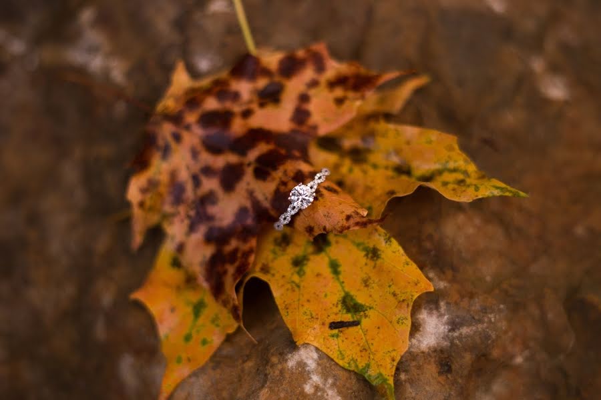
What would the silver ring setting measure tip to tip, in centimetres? I'd guess 1.9 centimeters.
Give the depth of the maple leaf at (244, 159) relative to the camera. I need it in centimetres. Looks like 19.5 centimeters.
